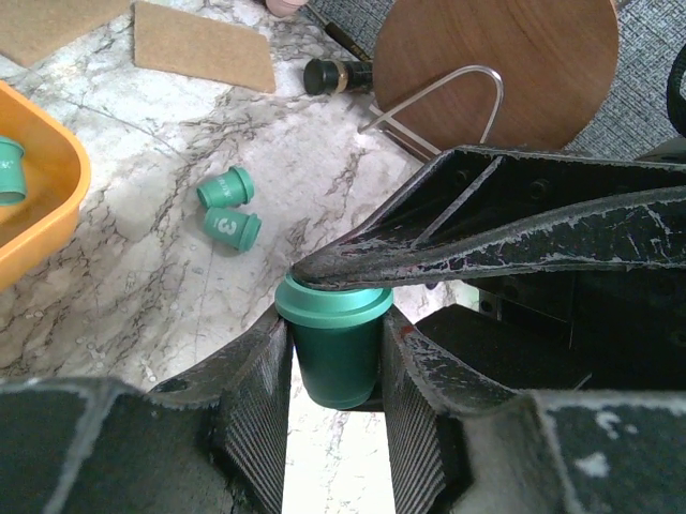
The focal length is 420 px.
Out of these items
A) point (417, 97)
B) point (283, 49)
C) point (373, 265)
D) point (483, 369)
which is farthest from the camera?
point (283, 49)

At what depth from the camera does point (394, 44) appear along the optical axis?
1.485 ft

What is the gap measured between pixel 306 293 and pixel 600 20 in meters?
0.419

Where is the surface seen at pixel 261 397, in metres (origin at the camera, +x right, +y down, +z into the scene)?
(-0.017, 0.028, 0.085)

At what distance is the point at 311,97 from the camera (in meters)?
0.517

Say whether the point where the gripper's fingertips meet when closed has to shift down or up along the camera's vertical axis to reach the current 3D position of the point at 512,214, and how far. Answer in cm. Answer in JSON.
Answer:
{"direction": "up", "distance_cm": 3.2}

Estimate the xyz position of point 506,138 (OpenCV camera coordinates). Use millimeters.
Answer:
(189, -139, 483)

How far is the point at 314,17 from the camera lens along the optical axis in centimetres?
60.7

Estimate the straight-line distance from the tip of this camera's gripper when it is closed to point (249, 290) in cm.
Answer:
22.4

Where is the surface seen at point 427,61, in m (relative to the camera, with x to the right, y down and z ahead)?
(0.091, -0.214, 0.452)

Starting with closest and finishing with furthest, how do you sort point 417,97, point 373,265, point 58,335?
point 373,265 → point 58,335 → point 417,97

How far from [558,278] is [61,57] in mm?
460

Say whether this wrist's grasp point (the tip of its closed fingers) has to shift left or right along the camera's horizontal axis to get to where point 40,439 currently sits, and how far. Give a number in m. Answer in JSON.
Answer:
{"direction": "left", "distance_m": 0.017}

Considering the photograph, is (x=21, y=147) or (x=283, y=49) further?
(x=283, y=49)

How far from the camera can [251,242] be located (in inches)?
14.11

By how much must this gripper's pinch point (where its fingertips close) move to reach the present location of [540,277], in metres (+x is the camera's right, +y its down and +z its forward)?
(0.080, -0.011, 0.005)

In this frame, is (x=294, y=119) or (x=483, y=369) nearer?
(x=483, y=369)

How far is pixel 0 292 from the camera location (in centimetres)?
27.8

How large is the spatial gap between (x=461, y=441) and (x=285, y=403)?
0.079m

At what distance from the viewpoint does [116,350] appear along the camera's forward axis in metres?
0.294

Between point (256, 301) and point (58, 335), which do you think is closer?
point (58, 335)

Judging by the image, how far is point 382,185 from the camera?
1.633 feet

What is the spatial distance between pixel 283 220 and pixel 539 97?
0.298 meters

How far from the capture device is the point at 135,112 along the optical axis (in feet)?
1.296

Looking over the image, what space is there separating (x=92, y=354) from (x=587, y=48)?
0.496 m

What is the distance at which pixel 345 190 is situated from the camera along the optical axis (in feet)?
1.538

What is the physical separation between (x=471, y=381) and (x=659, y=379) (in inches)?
3.85
